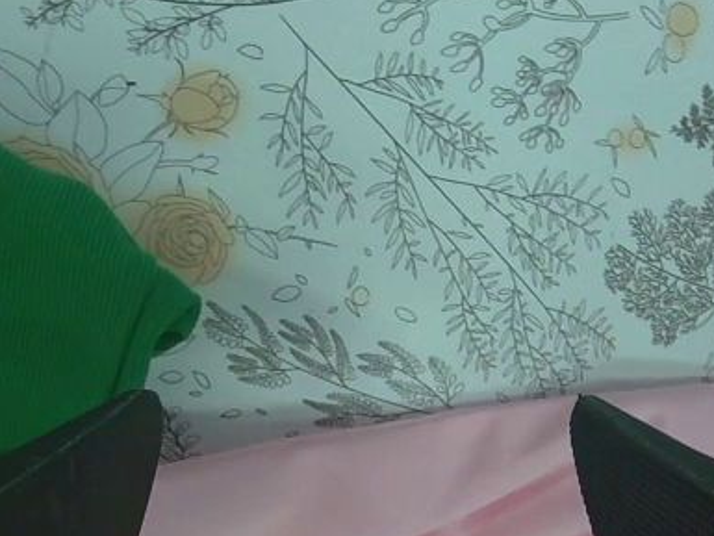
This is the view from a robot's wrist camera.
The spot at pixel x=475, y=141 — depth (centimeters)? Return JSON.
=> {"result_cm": 23.6}
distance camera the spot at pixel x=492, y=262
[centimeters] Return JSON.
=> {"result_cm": 24.2}
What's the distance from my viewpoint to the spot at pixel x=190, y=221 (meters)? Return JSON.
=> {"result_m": 0.212}
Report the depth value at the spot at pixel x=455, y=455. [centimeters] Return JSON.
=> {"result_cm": 24.4}
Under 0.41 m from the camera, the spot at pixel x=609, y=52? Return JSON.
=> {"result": true}
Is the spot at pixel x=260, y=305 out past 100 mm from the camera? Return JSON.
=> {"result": true}
